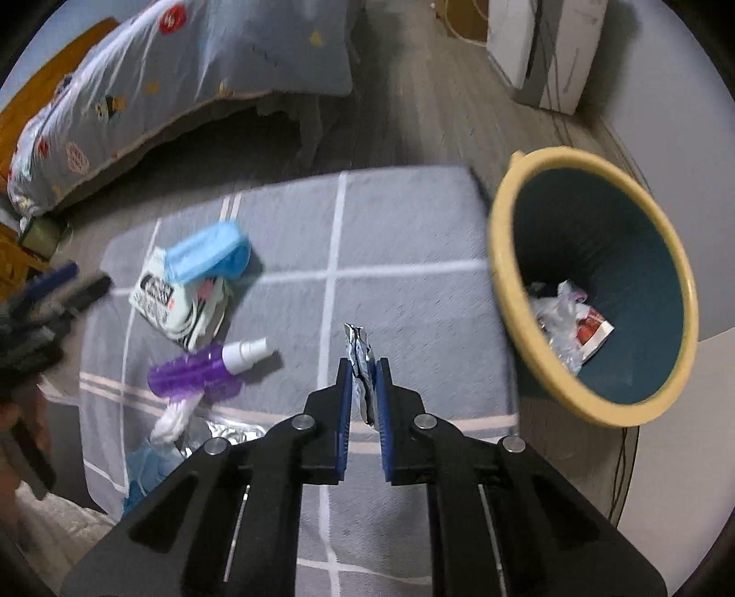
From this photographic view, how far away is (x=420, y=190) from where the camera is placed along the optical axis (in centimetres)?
23.8

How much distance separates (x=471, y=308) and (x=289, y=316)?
0.459ft

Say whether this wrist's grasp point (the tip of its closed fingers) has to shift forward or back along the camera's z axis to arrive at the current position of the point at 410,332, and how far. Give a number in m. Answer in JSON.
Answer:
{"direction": "forward", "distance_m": 0.071}

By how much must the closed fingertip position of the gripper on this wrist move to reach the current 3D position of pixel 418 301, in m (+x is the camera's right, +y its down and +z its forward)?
(0.039, -0.036, 0.077)

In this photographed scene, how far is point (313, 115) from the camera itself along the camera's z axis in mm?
498

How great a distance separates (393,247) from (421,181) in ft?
0.248

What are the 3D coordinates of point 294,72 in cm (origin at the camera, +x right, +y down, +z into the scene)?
(-12.4, -40.8, 37.2)

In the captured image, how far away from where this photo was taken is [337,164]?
0.577 m

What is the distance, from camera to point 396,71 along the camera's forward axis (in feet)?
2.343

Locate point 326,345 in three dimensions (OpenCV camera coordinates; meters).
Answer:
(-0.028, 0.033, 0.208)

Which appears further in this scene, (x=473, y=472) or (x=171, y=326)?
(x=171, y=326)

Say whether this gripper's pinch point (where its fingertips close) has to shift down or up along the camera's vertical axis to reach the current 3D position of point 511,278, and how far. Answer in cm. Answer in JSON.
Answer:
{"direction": "up", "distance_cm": 5.1}

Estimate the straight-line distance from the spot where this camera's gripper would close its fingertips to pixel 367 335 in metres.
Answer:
0.077

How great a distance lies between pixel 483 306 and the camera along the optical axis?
0.639 ft

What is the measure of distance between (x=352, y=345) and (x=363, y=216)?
0.149m

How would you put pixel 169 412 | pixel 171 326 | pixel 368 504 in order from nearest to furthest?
pixel 368 504 → pixel 169 412 → pixel 171 326

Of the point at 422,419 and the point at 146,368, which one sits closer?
the point at 422,419

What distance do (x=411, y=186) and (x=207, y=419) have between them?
0.273 m

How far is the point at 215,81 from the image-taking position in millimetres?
361

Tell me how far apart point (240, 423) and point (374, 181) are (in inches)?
9.59

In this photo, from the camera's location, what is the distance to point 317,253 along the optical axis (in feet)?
0.769

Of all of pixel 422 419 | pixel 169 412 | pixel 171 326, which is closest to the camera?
pixel 422 419

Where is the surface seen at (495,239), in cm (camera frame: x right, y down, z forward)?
(9.1, -4.2, 17.7)

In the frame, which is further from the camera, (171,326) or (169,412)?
(171,326)

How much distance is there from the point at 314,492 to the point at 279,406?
72 millimetres

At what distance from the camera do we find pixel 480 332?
18.9 cm

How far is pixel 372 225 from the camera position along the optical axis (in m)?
0.234
